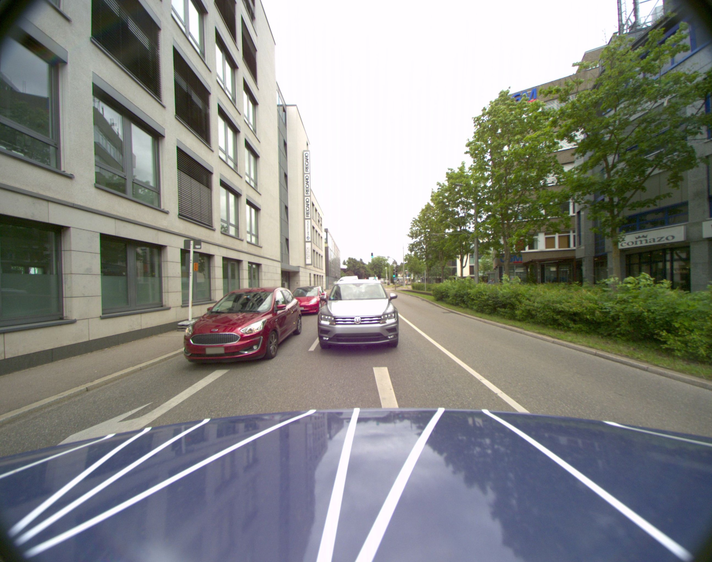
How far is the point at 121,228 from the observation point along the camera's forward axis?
6534 mm

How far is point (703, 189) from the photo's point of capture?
11.0m

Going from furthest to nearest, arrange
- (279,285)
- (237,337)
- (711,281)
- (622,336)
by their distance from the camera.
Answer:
(279,285) → (711,281) → (622,336) → (237,337)

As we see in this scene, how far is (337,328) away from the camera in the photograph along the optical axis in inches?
205

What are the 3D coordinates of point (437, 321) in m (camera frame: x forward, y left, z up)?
(10.64, -3.42, -1.60)

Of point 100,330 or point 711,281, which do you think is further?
point 711,281

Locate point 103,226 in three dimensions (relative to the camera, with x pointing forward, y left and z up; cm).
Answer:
(608, 616, 139)

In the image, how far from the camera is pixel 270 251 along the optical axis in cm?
1765

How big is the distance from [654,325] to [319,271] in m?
37.1

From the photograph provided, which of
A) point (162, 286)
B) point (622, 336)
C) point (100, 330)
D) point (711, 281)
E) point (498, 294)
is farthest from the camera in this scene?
point (711, 281)

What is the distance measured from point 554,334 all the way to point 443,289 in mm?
9783

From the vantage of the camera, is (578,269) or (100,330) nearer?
(100,330)

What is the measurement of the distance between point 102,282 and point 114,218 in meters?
1.65

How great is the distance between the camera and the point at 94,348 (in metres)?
5.76

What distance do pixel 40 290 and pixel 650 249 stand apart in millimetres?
27169

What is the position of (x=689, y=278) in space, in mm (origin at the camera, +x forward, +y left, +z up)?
(11593, -15386, 233)

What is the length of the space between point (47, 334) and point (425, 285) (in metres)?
38.3

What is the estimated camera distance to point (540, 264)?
1020 inches

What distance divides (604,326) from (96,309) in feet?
38.5

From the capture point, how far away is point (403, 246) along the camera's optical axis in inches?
2406

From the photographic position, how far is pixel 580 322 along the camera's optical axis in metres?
6.47

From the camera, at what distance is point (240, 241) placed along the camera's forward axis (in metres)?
13.2

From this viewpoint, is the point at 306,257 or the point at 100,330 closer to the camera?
the point at 100,330
